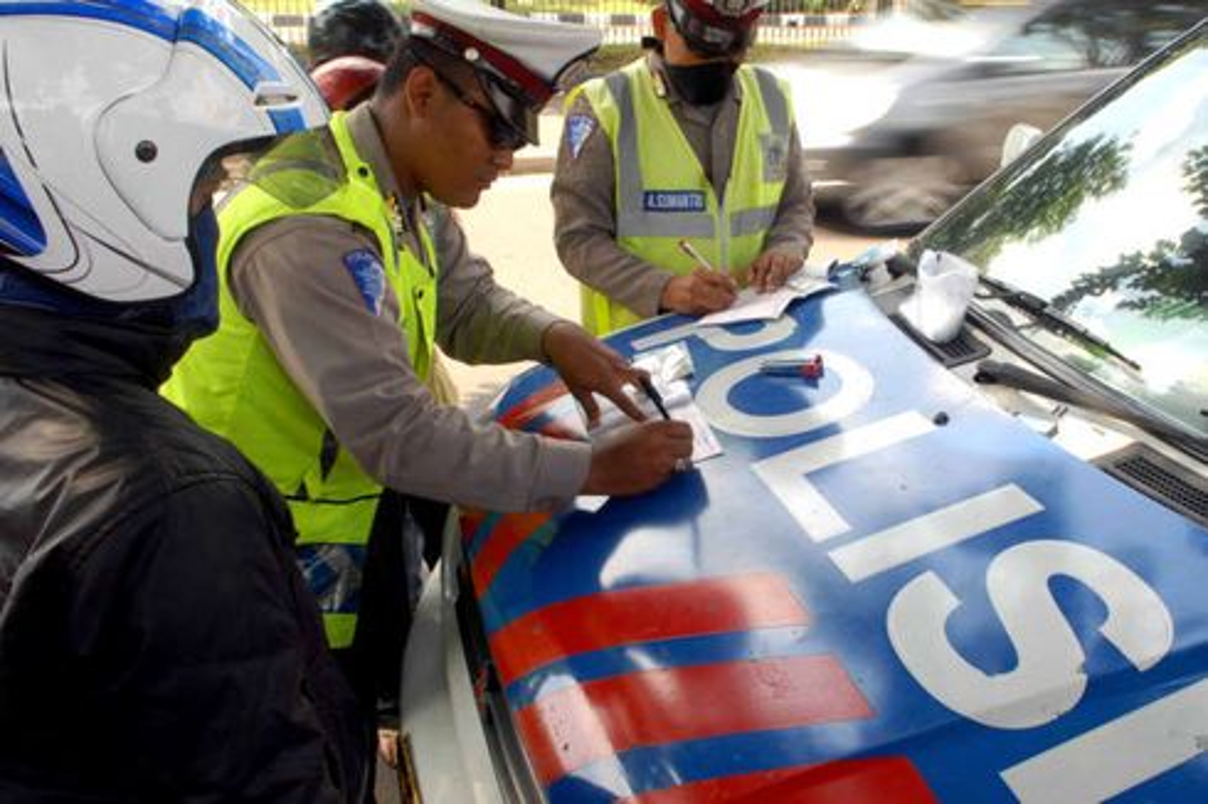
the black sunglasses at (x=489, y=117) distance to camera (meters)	2.22
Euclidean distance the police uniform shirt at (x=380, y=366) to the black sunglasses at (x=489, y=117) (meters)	0.39
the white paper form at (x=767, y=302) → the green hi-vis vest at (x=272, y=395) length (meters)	0.86
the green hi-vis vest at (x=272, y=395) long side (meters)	0.70
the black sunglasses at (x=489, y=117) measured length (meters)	0.17
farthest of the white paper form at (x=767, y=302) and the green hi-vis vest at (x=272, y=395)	white paper form
